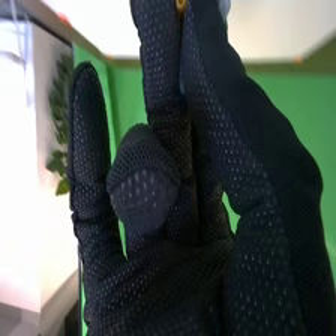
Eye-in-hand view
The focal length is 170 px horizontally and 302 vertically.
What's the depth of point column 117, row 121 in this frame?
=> 63.3 centimeters
